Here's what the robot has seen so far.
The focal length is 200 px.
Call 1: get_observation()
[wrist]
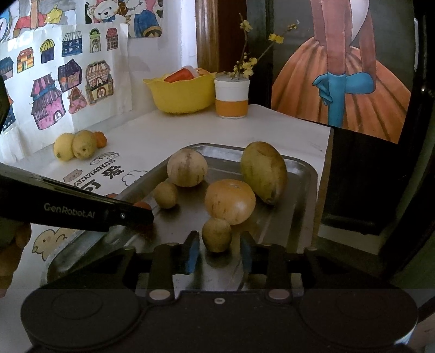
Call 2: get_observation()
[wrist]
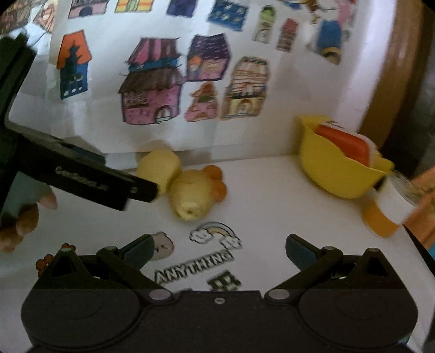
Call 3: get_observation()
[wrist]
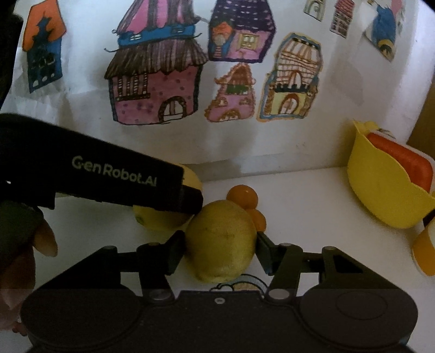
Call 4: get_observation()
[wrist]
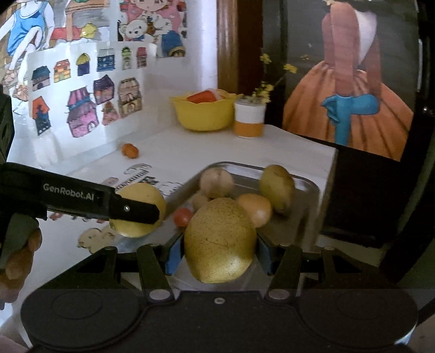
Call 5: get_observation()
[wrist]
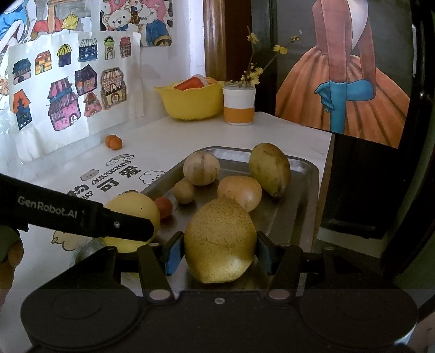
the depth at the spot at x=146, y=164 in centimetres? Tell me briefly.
34.3 centimeters from the camera.
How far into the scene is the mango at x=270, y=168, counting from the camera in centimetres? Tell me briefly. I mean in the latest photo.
The camera is 23.1 centimeters from the mango at x=270, y=168.
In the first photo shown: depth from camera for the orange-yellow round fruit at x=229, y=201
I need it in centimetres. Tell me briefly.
Estimated at 17.2 centimeters.
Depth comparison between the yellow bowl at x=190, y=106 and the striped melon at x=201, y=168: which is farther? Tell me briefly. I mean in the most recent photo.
The yellow bowl is deeper.
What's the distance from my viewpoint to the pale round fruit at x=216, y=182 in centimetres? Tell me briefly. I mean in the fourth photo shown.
I'd say 29.5 centimeters.
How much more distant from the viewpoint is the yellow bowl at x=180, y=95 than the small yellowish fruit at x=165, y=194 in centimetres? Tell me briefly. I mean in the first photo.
23.3 centimeters behind.
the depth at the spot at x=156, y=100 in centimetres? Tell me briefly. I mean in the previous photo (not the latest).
Depth: 54.7 centimeters.
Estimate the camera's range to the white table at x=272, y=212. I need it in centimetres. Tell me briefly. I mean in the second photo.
The camera is 28.4 centimeters from the white table at x=272, y=212.
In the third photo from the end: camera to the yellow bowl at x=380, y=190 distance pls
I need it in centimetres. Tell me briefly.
It's 20.7 centimeters away.
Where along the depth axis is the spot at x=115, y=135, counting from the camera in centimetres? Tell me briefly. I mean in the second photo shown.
I'd say 23.0 centimeters.
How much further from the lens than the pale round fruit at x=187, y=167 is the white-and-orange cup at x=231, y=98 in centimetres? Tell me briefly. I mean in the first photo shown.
Something like 20.3 centimeters.
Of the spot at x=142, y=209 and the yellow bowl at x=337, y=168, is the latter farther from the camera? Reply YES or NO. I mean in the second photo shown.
YES
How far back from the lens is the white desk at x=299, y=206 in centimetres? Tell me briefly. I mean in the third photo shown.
I'd estimate 23.9 centimeters.
